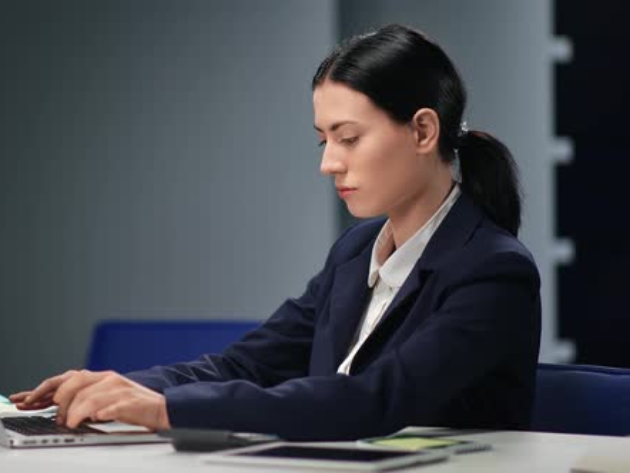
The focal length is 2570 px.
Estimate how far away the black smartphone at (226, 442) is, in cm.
289.3
